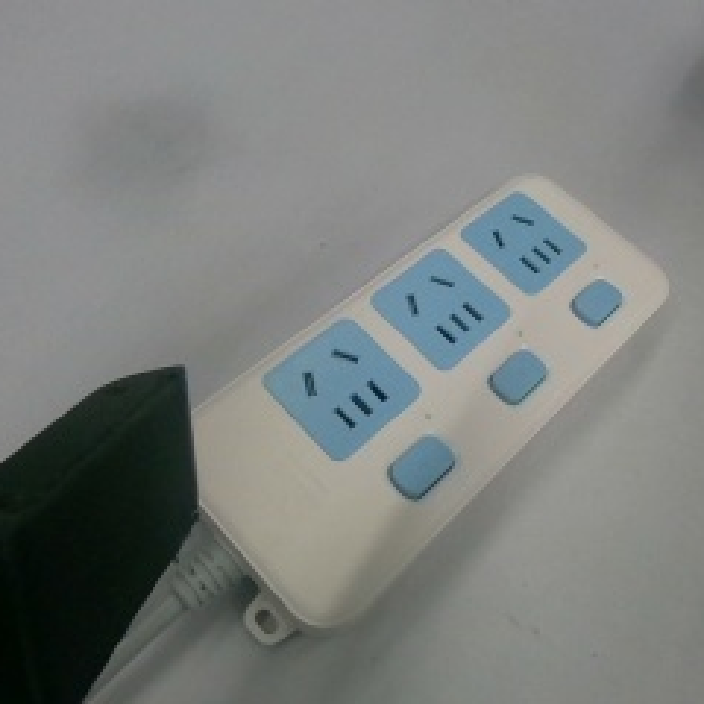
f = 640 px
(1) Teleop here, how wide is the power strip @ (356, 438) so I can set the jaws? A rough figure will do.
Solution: 7 centimetres
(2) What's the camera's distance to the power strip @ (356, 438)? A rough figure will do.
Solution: 18 centimetres
